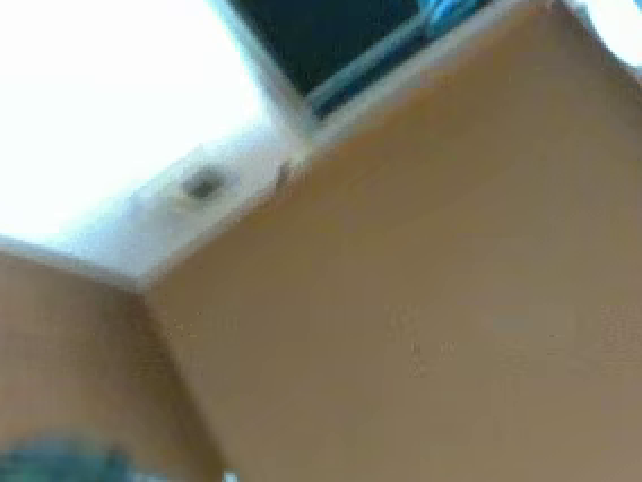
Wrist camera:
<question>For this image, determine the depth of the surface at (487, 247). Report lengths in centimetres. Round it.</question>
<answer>106 cm.</answer>
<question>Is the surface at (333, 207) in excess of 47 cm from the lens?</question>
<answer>Yes.</answer>
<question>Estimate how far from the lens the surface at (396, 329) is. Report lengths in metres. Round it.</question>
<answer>1.07 m.</answer>
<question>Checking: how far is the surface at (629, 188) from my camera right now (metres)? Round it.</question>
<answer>1.02 m.</answer>
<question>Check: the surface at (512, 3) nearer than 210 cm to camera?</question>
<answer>Yes.</answer>
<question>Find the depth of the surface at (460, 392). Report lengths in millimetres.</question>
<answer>1017 mm.</answer>
